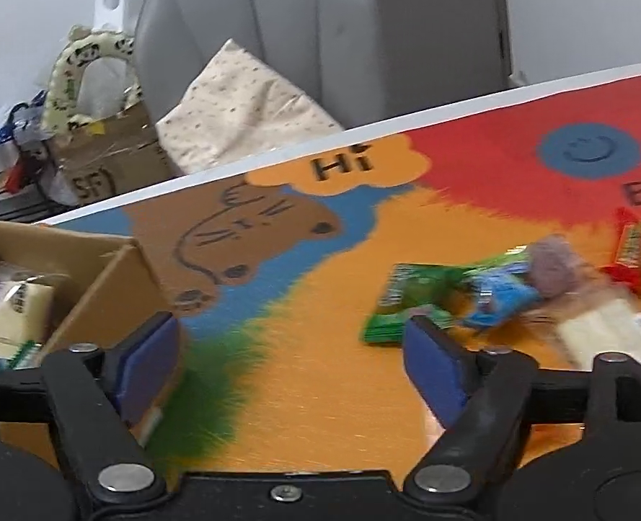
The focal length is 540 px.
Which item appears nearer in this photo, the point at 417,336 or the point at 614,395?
the point at 614,395

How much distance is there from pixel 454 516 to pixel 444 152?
42.6 cm

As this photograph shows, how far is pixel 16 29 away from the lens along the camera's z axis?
1.61 meters

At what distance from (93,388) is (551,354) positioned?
25.4cm

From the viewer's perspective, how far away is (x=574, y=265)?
0.29 metres

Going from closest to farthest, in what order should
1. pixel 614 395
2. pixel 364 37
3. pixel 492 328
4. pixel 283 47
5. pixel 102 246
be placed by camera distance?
pixel 614 395
pixel 102 246
pixel 492 328
pixel 364 37
pixel 283 47

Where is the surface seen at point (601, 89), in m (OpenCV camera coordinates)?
(0.292, -0.166, 0.482)

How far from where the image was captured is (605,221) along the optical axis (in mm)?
341

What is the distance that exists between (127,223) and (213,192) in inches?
3.42

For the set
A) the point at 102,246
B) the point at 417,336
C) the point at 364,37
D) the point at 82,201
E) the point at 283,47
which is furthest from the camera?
the point at 82,201

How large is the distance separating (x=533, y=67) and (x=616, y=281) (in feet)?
5.52

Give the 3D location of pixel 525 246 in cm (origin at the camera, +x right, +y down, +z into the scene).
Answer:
(12.5, -0.6, 31.2)

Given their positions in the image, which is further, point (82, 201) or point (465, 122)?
point (82, 201)

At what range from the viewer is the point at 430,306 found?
0.943ft

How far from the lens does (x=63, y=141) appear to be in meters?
1.56

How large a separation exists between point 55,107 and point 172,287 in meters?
1.38

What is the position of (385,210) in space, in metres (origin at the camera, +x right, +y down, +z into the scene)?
(0.049, -0.037, 0.408)

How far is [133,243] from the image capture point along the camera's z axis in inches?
10.41

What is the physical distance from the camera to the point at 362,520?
55mm

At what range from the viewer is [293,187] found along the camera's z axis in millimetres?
464

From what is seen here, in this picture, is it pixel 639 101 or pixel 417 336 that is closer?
pixel 417 336

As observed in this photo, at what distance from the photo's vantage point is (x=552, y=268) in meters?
0.29

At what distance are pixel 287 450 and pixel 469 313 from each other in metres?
0.12
